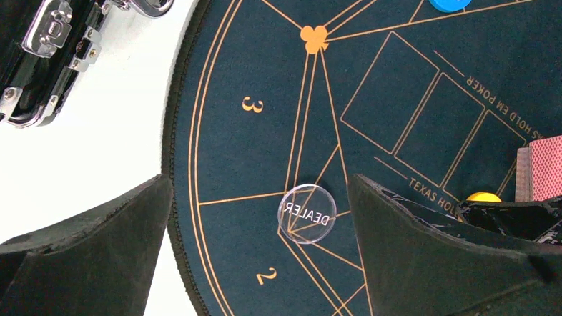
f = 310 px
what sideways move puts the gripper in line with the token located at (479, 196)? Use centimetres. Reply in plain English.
21.4 cm to the right, more or less.
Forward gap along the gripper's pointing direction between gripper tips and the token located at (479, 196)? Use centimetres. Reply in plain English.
Estimated 6.8 cm.
